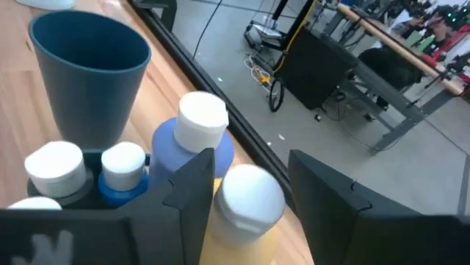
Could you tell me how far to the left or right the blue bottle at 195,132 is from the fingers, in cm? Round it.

The side-to-side move that centers the gripper on the blue bottle at 195,132 is 3 cm to the left.

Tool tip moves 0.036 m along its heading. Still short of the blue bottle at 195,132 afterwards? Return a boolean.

False

